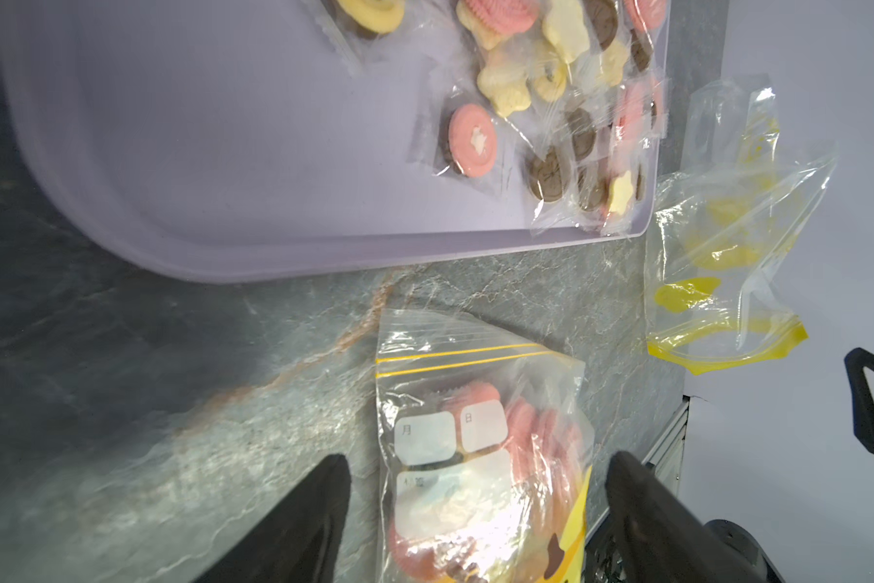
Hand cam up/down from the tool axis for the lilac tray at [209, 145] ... up
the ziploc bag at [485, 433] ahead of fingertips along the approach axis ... 5 centimetres
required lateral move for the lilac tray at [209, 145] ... left
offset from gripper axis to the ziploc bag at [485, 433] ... 1 centimetre right, 4 centimetres down
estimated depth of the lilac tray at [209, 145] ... 10 centimetres
